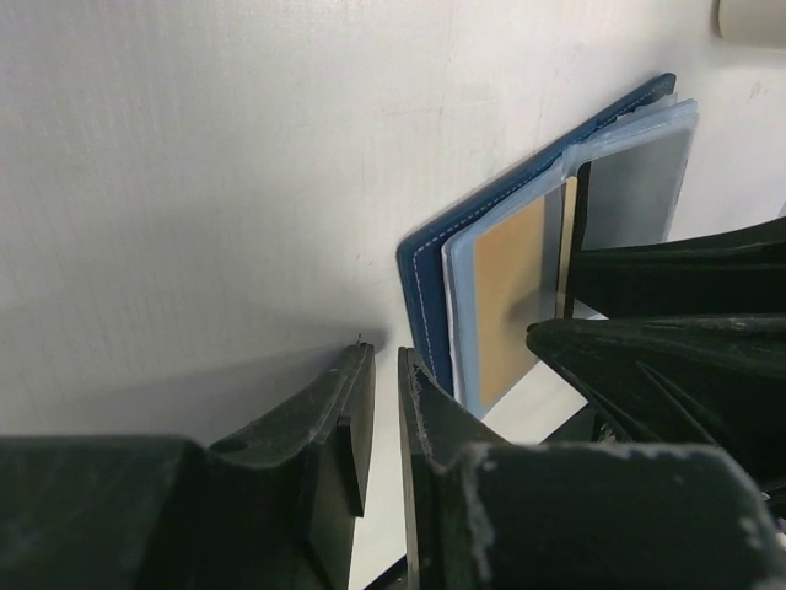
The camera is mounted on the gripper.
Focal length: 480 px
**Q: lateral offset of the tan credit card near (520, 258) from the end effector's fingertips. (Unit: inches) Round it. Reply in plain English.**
2 inches right to line up with the tan credit card near (520, 258).

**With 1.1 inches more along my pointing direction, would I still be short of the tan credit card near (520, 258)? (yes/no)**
Yes.

